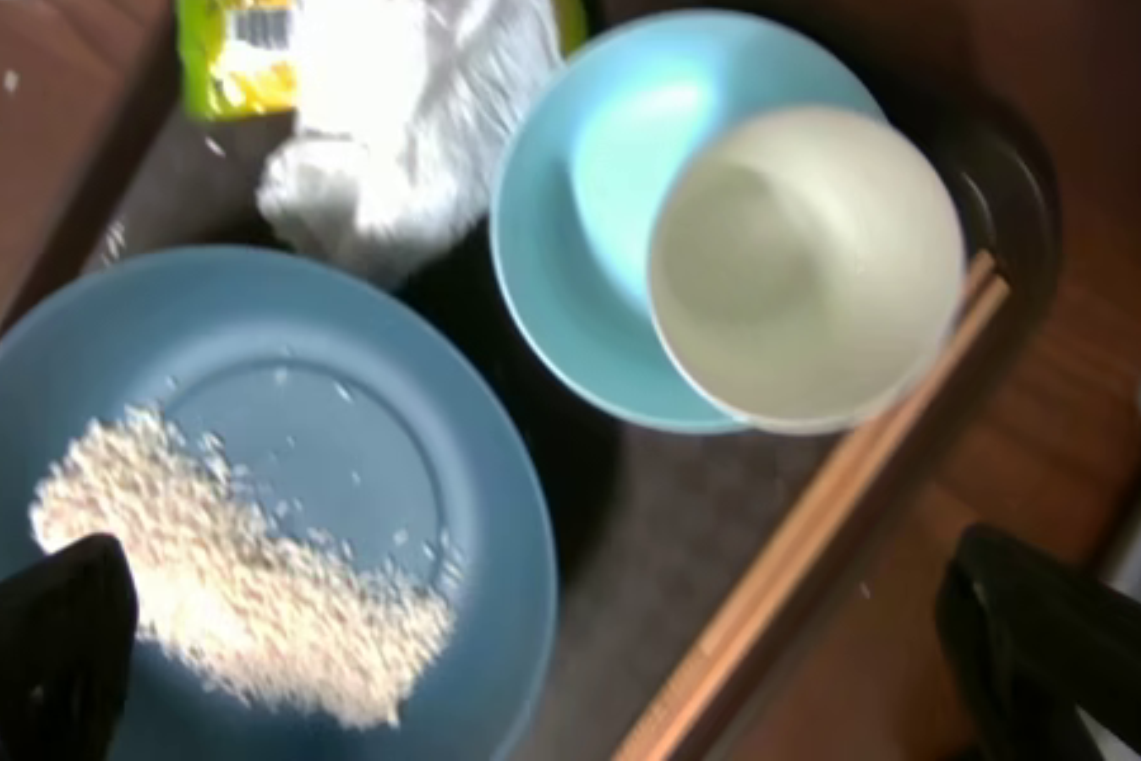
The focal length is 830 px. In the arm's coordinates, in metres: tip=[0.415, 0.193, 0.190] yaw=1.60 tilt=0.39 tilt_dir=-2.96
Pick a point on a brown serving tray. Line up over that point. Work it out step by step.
Brown serving tray: at (713, 528)
Where the gripper would land: (559, 377)
Offset right in the image ≈ 0.055 m
Offset up in the image ≈ -0.054 m
Image right, in the arm's axes = (cos(yaw), sin(yaw)) = (cos(1.60), sin(1.60)) = (-0.029, 1.000)
Image up, in the arm's axes = (-sin(yaw), cos(yaw)) = (-1.000, -0.029)
Move = offset right × image right + offset up × image up = 0.055 × (-0.029, 1.000) + (-0.054) × (-1.000, -0.029) = (0.052, 0.057) m
Target = tip + move = (0.415, 0.193) + (0.052, 0.057) = (0.467, 0.250) m
Distance to move = √(0.052² + 0.057²) = 0.077 m
Lined up to begin with (within 0.02 m)? 0.077 ≥ 0.02, so no
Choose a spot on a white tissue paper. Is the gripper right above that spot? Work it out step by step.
White tissue paper: at (424, 26)
Where the gripper would land: (559, 377)
Offset right in the image ≈ -0.038 m
Offset up in the image ≈ 0.107 m
Image right, in the arm's axes = (cos(yaw), sin(yaw)) = (cos(1.60), sin(1.60)) = (-0.029, 1.000)
Image up, in the arm's axes = (-sin(yaw), cos(yaw)) = (-1.000, -0.029)
Move = offset right × image right + offset up × image up = -0.038 × (-0.029, 1.000) + 0.107 × (-1.000, -0.029) = (-0.106, -0.041) m
Target = tip + move = (0.415, 0.193) + (-0.106, -0.041) = (0.309, 0.152) m
Distance to move = √((-0.106)² + (-0.041)²) = 0.114 m
Lined up (within 0.02 m)? 0.114 ≥ 0.02, so no
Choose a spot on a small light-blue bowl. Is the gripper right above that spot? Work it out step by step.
Small light-blue bowl: at (696, 67)
Where the gripper would land: (559, 377)
Offset right in the image ≈ 0.040 m
Offset up in the image ≈ 0.098 m
Image right, in the arm's axes = (cos(yaw), sin(yaw)) = (cos(1.60), sin(1.60)) = (-0.029, 1.000)
Image up, in the arm's axes = (-sin(yaw), cos(yaw)) = (-1.000, -0.029)
Move = offset right × image right + offset up × image up = 0.040 × (-0.029, 1.000) + 0.098 × (-1.000, -0.029) = (-0.099, 0.037) m
Target = tip + move = (0.415, 0.193) + (-0.099, 0.037) = (0.316, 0.230) m
Distance to move = √((-0.099)² + 0.037²) = 0.106 m
Lined up (within 0.02 m)? 0.106 ≥ 0.02, so no
